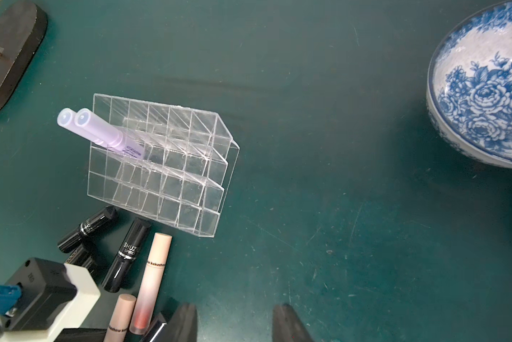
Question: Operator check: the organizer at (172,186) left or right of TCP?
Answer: left

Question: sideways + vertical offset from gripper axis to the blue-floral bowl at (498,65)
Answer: right: 205 millimeters, then up: 79 millimeters

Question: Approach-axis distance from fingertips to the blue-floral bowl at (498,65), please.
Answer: about 141 millimeters

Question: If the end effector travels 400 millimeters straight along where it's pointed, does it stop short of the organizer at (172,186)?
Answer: no

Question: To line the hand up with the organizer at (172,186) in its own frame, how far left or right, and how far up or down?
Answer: left: 67 millimeters, then down: 44 millimeters

